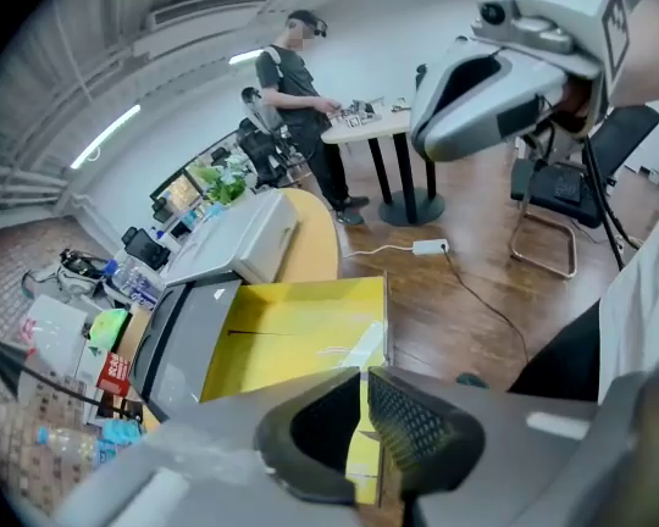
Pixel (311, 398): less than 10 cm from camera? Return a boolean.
True
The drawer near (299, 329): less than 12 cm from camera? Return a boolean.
False
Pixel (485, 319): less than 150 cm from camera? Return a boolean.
True
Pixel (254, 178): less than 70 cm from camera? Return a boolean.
True
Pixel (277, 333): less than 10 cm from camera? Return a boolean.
False
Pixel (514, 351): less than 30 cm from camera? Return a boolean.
False
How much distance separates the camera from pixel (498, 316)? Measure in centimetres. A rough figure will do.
About 66 cm.
